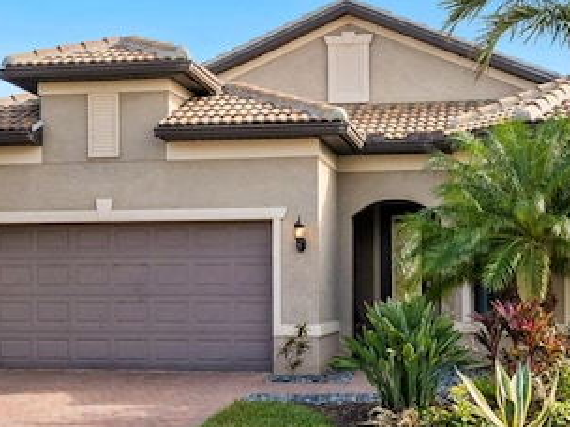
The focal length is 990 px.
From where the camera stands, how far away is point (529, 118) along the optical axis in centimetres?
1580

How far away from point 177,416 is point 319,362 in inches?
174

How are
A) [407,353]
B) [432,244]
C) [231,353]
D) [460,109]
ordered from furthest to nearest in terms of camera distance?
[460,109], [231,353], [432,244], [407,353]

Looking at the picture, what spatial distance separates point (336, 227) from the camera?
17506 mm

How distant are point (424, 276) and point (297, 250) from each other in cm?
309

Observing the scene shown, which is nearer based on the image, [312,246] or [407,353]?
[407,353]

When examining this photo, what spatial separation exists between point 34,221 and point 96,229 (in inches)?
40.7

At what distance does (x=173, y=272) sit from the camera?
641 inches

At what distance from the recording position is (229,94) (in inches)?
684

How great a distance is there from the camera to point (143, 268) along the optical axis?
16345 millimetres

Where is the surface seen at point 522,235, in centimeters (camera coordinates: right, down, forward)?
(309, 28, 1279)

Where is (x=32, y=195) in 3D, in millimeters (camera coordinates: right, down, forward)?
(-4206, -296, 16481)

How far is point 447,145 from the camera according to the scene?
55.7ft

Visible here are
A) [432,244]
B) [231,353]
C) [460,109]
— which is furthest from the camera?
[460,109]

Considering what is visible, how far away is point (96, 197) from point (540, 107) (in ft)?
24.6

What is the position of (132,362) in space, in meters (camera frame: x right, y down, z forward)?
(-2.52, 2.46, 16.29)

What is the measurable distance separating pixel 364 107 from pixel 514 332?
928 cm

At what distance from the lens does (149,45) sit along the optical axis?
1648 centimetres

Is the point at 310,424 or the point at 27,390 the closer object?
the point at 310,424

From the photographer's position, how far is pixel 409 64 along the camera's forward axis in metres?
20.2

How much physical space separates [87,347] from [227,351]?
2.38m

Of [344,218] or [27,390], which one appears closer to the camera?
[27,390]

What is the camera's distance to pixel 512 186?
1300cm
